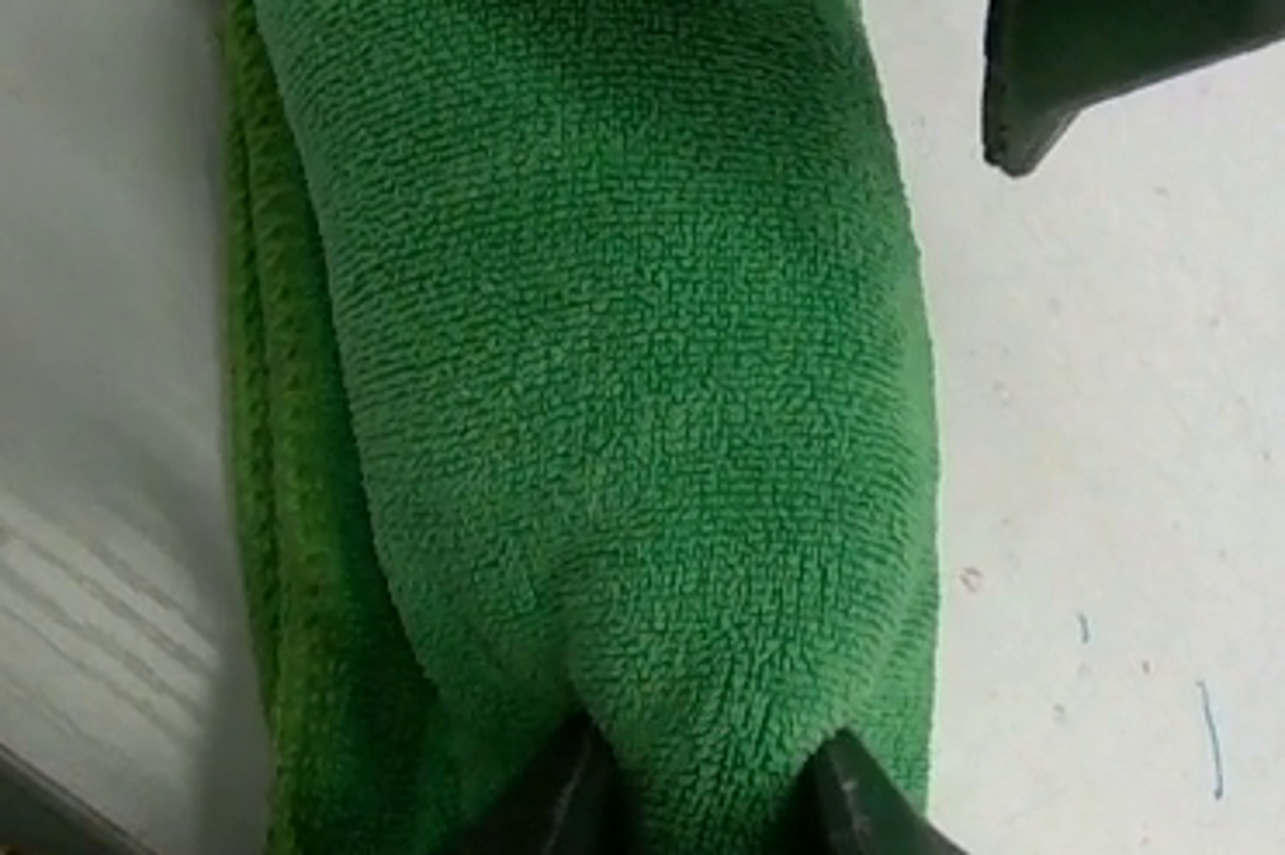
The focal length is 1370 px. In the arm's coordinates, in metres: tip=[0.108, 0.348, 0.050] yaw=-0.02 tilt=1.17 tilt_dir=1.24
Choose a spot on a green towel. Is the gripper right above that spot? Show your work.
Green towel: pixel (590, 444)
Going straight down, the gripper lands at: (529, 771)
Gap right in the picture ≈ -0.022 m (measured in the arm's xy plane; from this camera angle, the point appears right of the landing spot)
Gap up in the picture ≈ 0.029 m
Picture right, in the arm's axes = (cos(yaw), sin(yaw)) = (cos(-0.02), sin(-0.02)) = (1.000, -0.020)
Picture up, in the arm's axes = (-sin(yaw), cos(yaw)) = (0.020, 1.000)
Move = gap right × picture right + gap up × picture up = -0.022 × (1.000, -0.020) + 0.029 × (0.020, 1.000) = (-0.021, 0.029) m
New position = tip + move = (0.108, 0.348) + (-0.021, 0.029) = (0.087, 0.377) m
Distance to move = √((-0.021)² + 0.029²) = 0.036 m
Lined up (within 0.02 m)? 0.036 ≥ 0.02, so no
